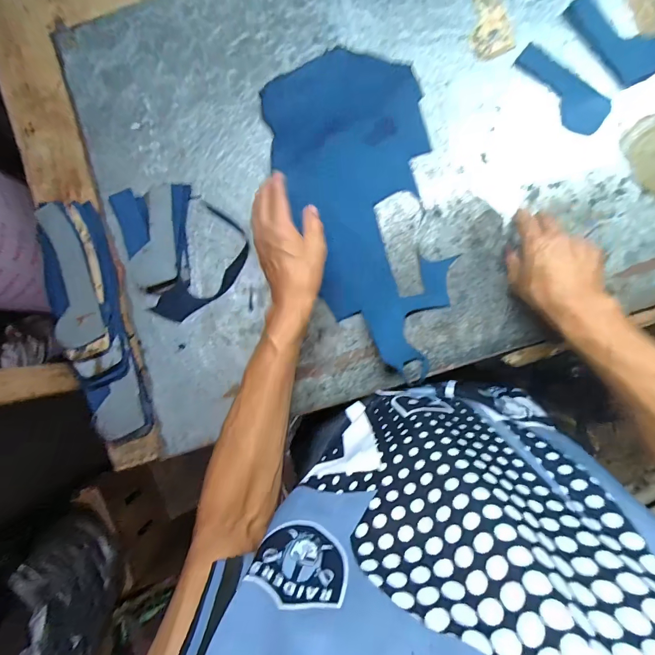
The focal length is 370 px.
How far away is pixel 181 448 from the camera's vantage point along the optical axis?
48.4cm

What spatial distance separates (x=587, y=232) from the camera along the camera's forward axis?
46.6 cm

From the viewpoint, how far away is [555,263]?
1.268 feet

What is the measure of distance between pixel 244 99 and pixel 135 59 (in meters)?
0.163

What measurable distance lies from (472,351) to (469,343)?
1.0 centimetres

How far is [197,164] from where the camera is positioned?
505 millimetres

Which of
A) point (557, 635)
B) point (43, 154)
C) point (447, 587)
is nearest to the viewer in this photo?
point (557, 635)

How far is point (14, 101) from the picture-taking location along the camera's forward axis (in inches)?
20.81

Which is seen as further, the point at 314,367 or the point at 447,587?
the point at 314,367

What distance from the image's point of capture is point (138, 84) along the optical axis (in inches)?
20.05

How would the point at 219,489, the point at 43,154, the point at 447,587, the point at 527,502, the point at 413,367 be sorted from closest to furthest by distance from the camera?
the point at 447,587, the point at 527,502, the point at 219,489, the point at 413,367, the point at 43,154

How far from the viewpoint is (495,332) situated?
18.32 inches

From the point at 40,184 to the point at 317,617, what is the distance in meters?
0.618

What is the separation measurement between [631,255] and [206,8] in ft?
2.163

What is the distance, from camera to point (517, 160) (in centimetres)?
48.2

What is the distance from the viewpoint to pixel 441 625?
0.185 meters

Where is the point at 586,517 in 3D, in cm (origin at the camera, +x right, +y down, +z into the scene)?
(17.4, 12.7, 24.5)

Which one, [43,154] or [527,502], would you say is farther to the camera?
[43,154]

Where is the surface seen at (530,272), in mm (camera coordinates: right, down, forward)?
(222, -60, 400)

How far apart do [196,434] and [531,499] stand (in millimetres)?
391

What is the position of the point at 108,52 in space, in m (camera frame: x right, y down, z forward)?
(-0.304, -0.383, 0.508)

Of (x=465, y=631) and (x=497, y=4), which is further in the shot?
(x=497, y=4)

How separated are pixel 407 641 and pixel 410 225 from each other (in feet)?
1.398
